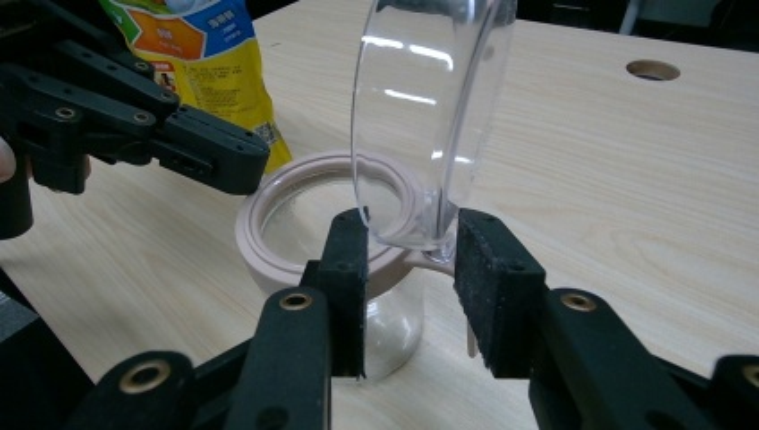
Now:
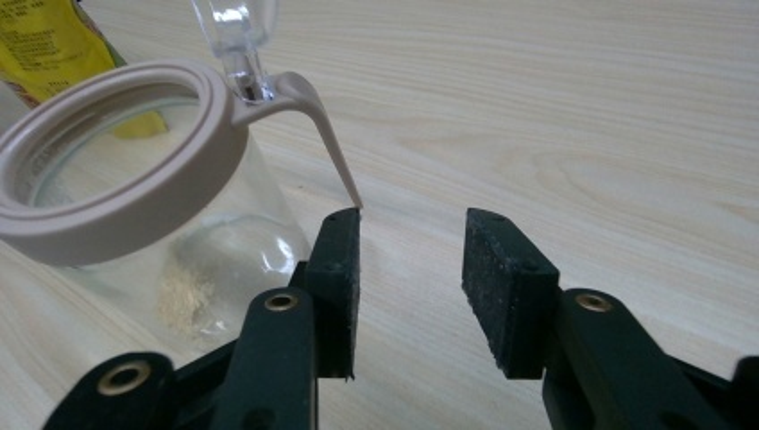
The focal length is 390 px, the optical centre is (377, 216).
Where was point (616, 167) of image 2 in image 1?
[681, 250]
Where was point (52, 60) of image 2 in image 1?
[229, 109]
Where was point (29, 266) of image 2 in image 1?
[188, 272]
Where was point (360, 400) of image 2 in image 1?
[487, 412]
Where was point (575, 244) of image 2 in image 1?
[652, 309]
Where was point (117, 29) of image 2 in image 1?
hidden
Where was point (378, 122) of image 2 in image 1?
[476, 188]
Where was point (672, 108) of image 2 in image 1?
[725, 206]
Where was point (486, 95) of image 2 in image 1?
[566, 176]
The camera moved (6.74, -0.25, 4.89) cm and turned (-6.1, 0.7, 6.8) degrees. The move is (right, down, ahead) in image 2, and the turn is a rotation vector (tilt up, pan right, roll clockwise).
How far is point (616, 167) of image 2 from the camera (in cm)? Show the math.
Match in image 1: (681, 250)
Lens distortion: small
Corrected for the turn = (681, 250) rotated by (6.1, -0.7, -6.8) degrees = (673, 173)
Parallax in x = 673 - 616 = 57 px
Pixels from centre = 673 - 377 = 296 px
Depth = (focal length * move right - pixels from centre * move ahead) / parallax = (390 * 6.74 - 296 * 4.89) / 57 = (2628.6 - 1447.44) / 57 = 1181.16 / 57 = 20.7 cm
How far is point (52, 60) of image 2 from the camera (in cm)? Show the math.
Match in image 1: (229, 109)
Lens distortion: small
Corrected for the turn = (229, 109) rotated by (6.1, -0.7, -6.8) degrees = (204, 82)
Parallax in x = 204 - 52 = 152 px
Pixels from centre = 204 - 377 = -173 px
Depth = (focal length * move right - pixels from centre * move ahead) / parallax = (390 * 6.74 - (-173) * 4.89) / 152 = (2628.6 - (-845.97)) / 152 = 3474.57 / 152 = 22.9 cm
